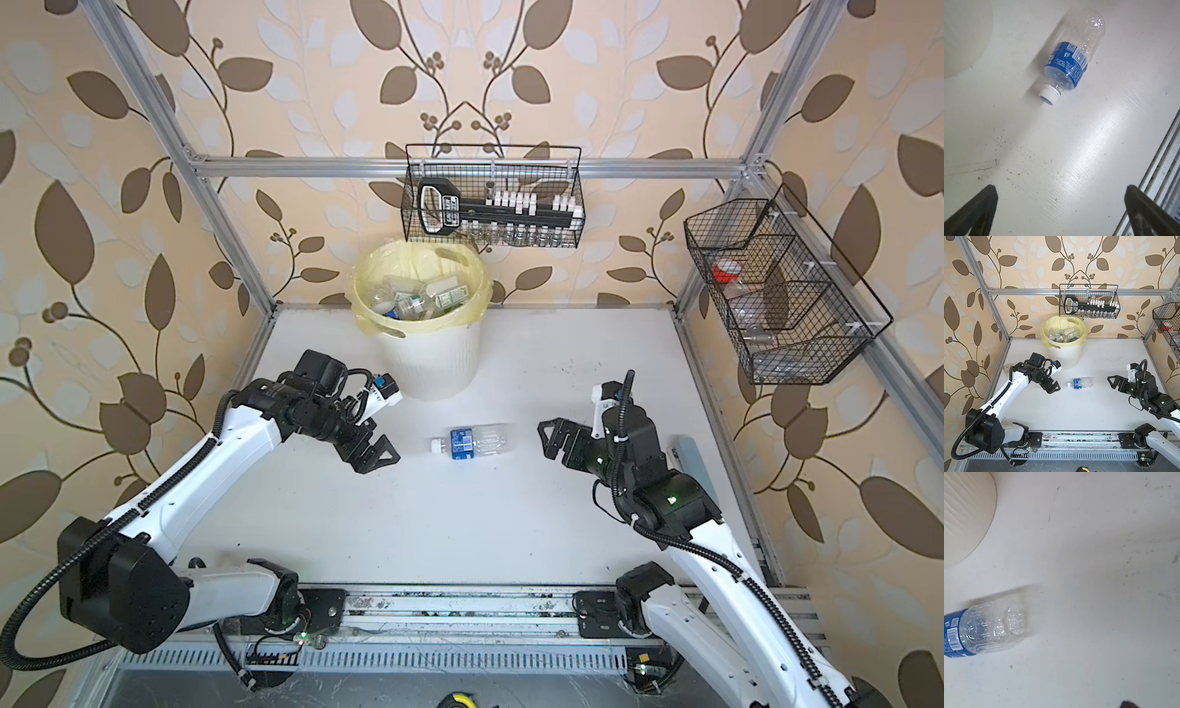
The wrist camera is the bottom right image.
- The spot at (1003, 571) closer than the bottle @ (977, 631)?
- No.
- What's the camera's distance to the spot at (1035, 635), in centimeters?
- 31.3 cm.
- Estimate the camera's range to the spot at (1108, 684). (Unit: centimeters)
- 27.2 cm.
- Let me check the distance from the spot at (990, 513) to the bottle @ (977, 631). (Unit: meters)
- 0.213 m.
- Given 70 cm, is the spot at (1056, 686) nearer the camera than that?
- Yes.
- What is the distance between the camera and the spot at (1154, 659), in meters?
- 0.267 m.
